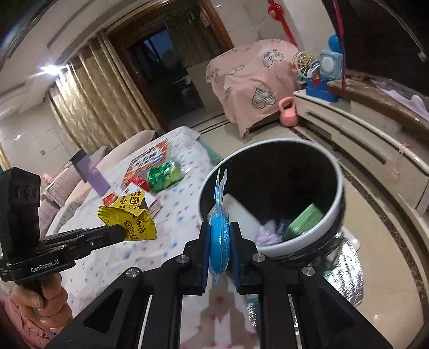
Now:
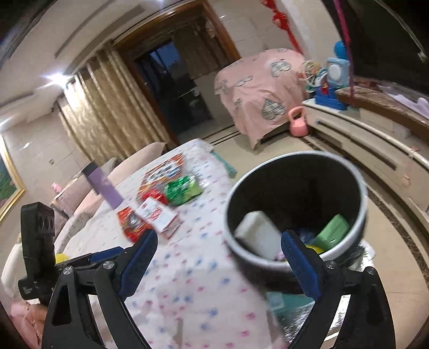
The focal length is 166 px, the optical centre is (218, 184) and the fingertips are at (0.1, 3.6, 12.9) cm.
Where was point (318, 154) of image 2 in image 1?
[296, 141]
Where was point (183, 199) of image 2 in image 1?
[164, 184]
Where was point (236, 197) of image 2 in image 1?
[212, 182]
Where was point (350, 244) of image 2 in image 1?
[320, 234]
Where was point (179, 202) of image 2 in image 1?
[160, 187]
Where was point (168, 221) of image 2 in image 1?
[148, 205]
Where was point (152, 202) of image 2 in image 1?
[134, 188]
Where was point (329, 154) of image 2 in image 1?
[314, 143]
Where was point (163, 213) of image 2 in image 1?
[144, 198]
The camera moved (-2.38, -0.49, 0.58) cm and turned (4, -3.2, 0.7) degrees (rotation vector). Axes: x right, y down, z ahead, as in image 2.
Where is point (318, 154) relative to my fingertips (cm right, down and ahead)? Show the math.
In image 1: (296, 141)
Lens distortion: too large to triangulate
Depth by eye: about 22.9 cm
Right of the camera: about 16.2 cm
Down from the camera: about -4.7 cm
Offset = (right, down, depth) - fingertips = (16.2, -4.7, 22.9) - (0.1, 3.6, 12.9) = (16.1, -8.3, 10.0) cm
Would closing now pinch that exact spot? no
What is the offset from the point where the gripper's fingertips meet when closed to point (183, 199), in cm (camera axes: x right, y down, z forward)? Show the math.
In image 1: (164, 184)
Lens distortion: small
Corrected for the turn = (164, 184) rotated by (-4, 3.2, -0.7) degrees = (174, 196)
Parallax in x = 174 - 183 = -9 px, too small to triangulate
Depth by eye: about 34.4 cm
Right of the camera: about -7.4 cm
Down from the camera: about 3.2 cm
Offset = (right, down, depth) - fingertips = (-7.4, 3.2, 34.4) - (0.1, 3.6, 12.9) = (-7.5, -0.4, 21.5) cm
Would closing now pinch that exact spot? no
